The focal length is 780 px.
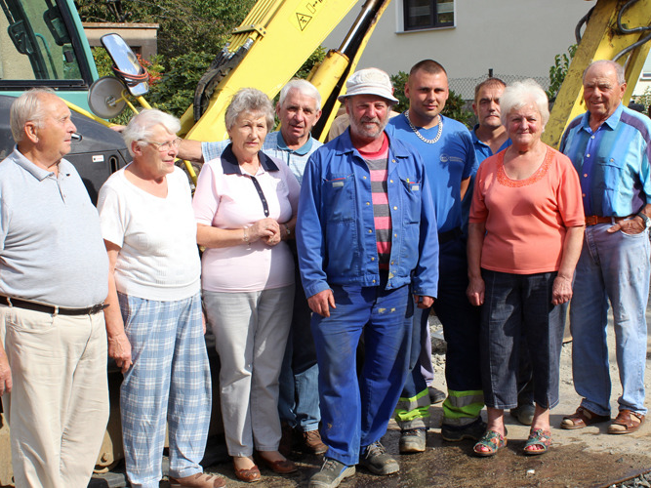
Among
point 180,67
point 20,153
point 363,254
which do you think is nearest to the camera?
point 20,153

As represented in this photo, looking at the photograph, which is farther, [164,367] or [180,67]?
[180,67]

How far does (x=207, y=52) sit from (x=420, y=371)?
58.6 ft

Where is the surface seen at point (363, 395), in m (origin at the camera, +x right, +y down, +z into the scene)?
(0.20, 0.78, 4.05)

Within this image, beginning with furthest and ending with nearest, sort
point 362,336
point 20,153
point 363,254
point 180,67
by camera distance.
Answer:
1. point 180,67
2. point 362,336
3. point 363,254
4. point 20,153

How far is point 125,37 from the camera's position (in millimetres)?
17768

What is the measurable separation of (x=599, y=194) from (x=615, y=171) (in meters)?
0.15

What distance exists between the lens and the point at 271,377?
4043 millimetres

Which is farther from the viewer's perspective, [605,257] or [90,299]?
[605,257]

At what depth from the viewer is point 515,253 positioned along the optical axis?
4062 millimetres

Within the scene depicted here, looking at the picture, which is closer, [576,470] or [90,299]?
[90,299]

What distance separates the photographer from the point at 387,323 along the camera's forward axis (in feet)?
13.0

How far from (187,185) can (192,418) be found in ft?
3.73

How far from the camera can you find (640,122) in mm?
4378

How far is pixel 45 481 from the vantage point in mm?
3276

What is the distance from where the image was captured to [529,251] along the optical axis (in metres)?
4.05

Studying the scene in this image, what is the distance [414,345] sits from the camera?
13.6 ft

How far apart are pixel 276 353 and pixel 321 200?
0.83m

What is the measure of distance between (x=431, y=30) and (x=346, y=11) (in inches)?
402

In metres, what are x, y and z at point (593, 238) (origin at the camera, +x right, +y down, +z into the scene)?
(1.51, -0.03, 4.40)

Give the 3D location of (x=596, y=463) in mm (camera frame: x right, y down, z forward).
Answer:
(1400, 1130, 4046)

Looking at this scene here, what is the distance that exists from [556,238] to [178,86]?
12372mm

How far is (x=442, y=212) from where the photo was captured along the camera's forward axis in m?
4.31
